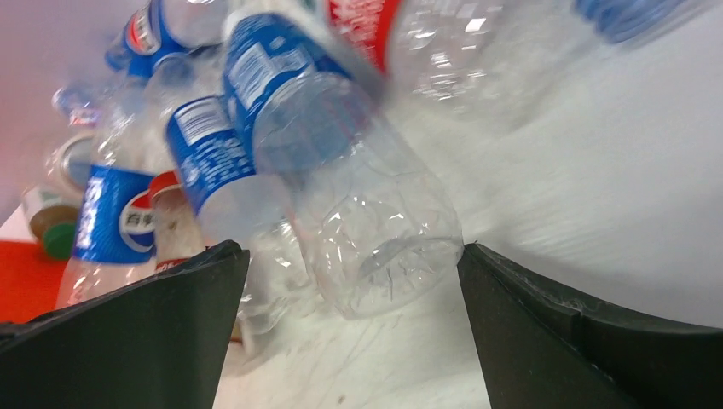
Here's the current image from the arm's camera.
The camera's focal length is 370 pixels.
Input: From which side should air be blown at the blue label near (113,233) to move it toward the photo's middle, left or right?
Output: left
Input: A sideways reach starts at the red label near (360,17) and ends at the blue label near (113,233). Which image direction is that, right or left?
Output: left
Input: Scanning the photo from top to bottom, which of the red label near (360,17) or the blue label near (113,233) would you reach first?
Output: the red label
Input: For a loop over y counting down from height-1 in top-left-origin pixel coordinates, which is reached first, the red label near (360,17) or the blue label near (113,233)?
Output: the blue label
